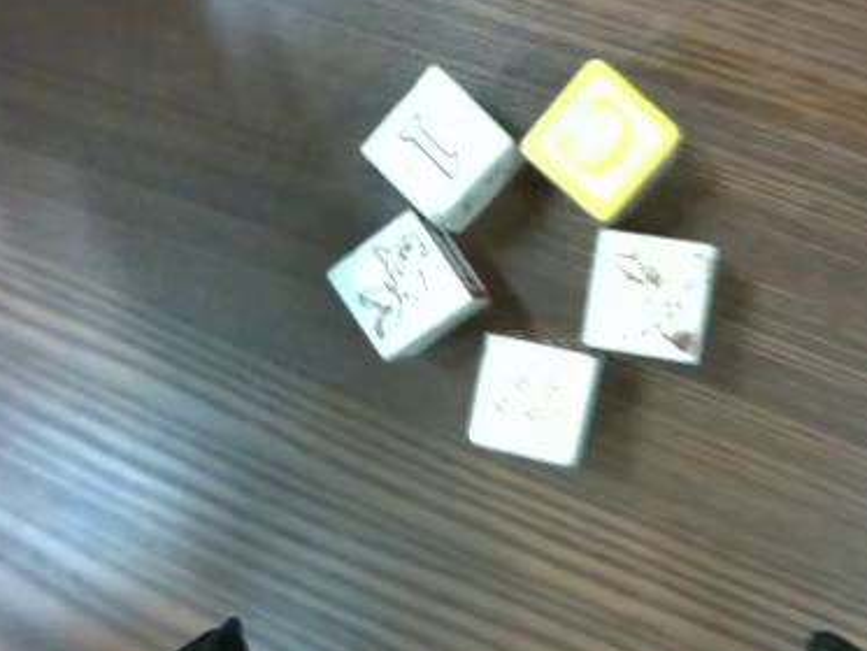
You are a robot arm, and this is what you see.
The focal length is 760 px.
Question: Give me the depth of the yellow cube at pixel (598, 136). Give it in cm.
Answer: Approx. 18.9 centimeters.

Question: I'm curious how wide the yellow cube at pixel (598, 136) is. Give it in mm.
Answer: Approx. 32 millimeters.

